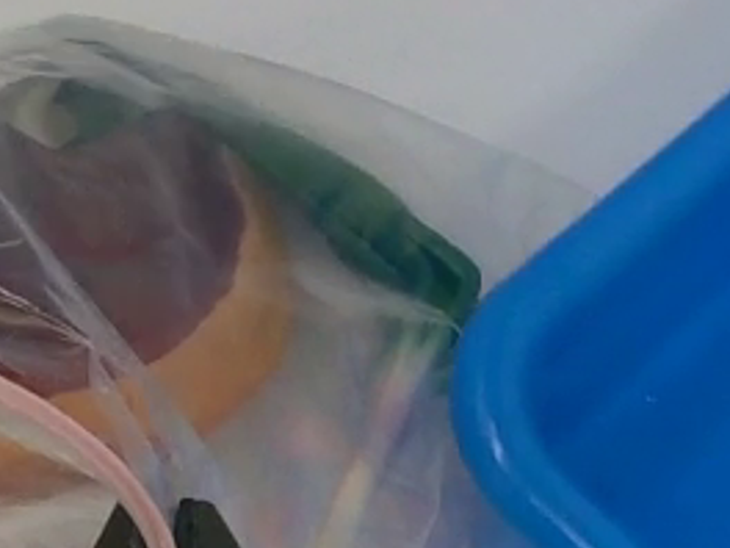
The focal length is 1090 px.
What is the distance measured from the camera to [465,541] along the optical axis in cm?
35.9

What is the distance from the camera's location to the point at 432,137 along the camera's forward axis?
1.459ft

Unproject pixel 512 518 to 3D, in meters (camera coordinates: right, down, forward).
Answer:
(0.032, 0.054, 0.240)

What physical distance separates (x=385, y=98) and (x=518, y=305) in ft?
0.669

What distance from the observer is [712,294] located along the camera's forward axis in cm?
40.8

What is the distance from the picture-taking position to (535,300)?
0.266 metres

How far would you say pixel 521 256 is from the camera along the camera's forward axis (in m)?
0.423

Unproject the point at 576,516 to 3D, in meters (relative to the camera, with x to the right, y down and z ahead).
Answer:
(0.044, 0.052, 0.237)

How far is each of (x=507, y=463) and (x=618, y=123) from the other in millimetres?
253

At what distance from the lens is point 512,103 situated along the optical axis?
0.460 m

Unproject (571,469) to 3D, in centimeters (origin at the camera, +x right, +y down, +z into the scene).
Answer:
(6.8, 6.6, 37.6)

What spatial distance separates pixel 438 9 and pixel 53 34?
161 mm

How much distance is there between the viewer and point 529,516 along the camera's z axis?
0.238 meters

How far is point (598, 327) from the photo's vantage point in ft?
0.958

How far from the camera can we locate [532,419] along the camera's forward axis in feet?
0.824
